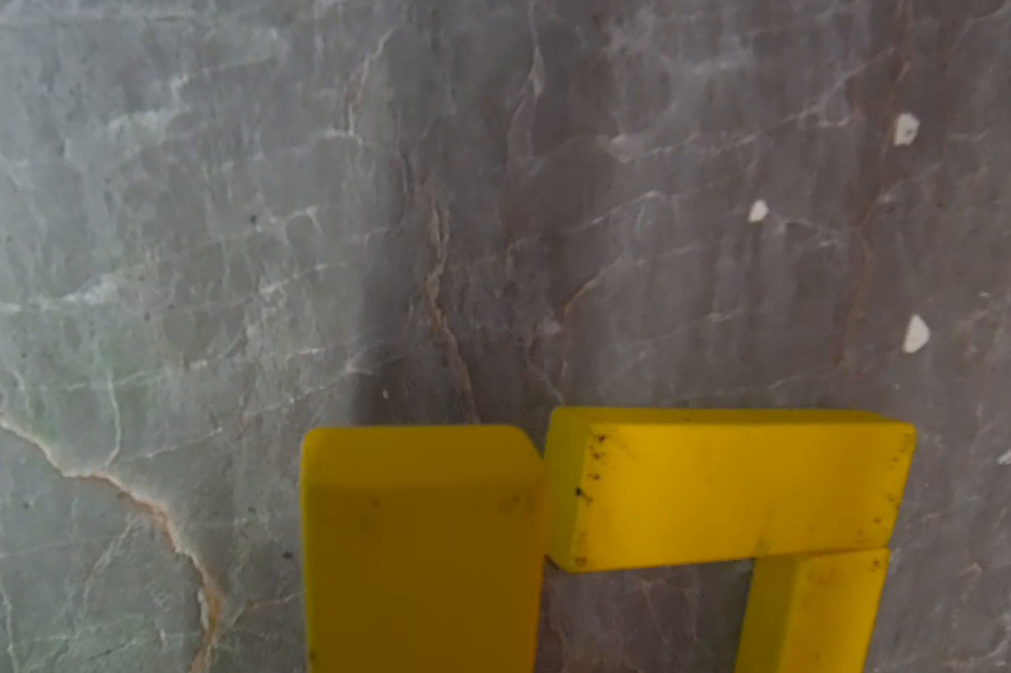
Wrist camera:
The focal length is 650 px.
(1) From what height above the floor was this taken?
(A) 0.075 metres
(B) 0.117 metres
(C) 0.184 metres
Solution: (B) 0.117 metres
